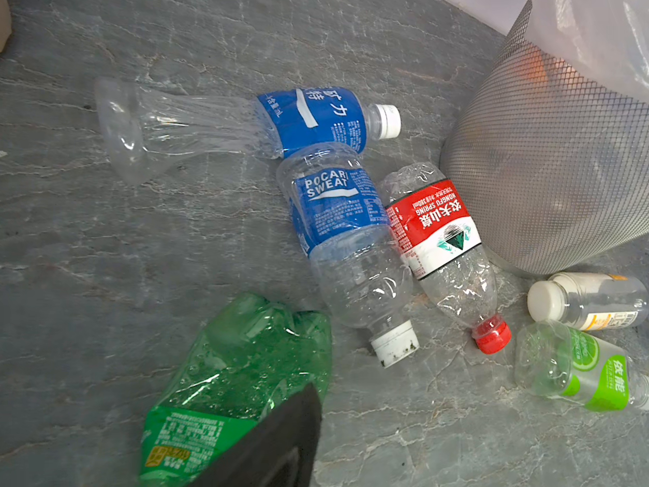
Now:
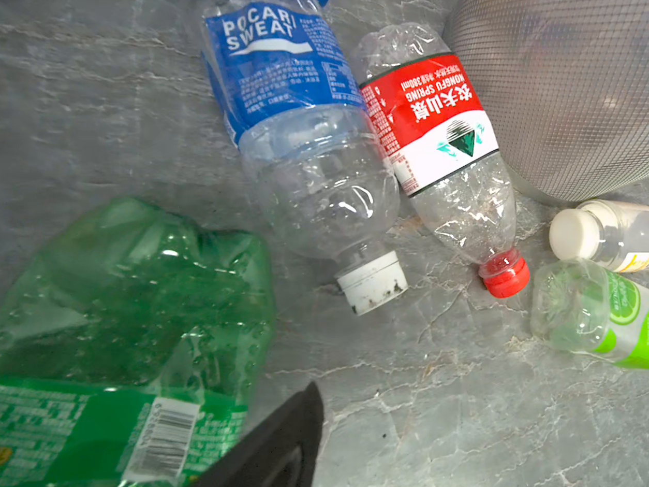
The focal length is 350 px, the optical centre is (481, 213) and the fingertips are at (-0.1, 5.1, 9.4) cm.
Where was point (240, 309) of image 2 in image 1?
[312, 364]
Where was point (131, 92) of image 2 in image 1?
[239, 223]
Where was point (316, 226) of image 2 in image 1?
[358, 305]
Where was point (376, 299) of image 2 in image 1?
[398, 355]
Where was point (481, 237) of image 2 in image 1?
[472, 307]
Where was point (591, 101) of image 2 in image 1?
[546, 205]
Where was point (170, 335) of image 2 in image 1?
[271, 383]
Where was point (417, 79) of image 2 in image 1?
[423, 200]
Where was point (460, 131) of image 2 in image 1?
[453, 232]
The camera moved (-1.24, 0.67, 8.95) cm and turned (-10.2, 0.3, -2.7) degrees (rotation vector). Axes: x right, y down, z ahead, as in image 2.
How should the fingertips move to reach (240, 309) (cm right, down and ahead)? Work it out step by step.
In image 1: (312, 364)
Lens distortion: small
Without the rotation = (312, 364) rotated by (10.2, -0.3, 2.7) degrees = (314, 287)
Parallax in x = 314 - 240 = 74 px
Pixels from centre = 314 - 481 = -167 px
Depth = (focal length * move right - pixels from centre * move ahead) / parallax = (350 * (-1.24) - (-167) * 8.95) / 74 = (-434 - (-1494.65)) / 74 = 1060.65 / 74 = 14.3 cm
Right of the camera ≈ -9.9 cm
Down from the camera ≈ 3.6 cm
Offset = (right, down, depth) - fingertips = (-9.9, 3.6, 14.3) - (-0.1, 5.1, 9.4) = (-9.8, -1.5, 4.9) cm
Between the fingers? no
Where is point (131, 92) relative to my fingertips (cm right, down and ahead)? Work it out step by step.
In image 1: (239, 223)
Lens distortion: small
Without the rotation = (239, 223) rotated by (10.2, -0.3, 2.7) degrees = (234, 148)
Parallax in x = 234 - 131 = 103 px
Pixels from centre = 234 - 481 = -247 px
Depth = (focal length * move right - pixels from centre * move ahead) / parallax = (350 * (-1.24) - (-247) * 8.95) / 103 = (-434 - (-2210.65)) / 103 = 1776.65 / 103 = 17.2 cm
Right of the camera ≈ -17.3 cm
Down from the camera ≈ -5.6 cm
Offset = (right, down, depth) - fingertips = (-17.3, -5.6, 17.2) - (-0.1, 5.1, 9.4) = (-17.2, -10.7, 7.8) cm
Between the fingers? no
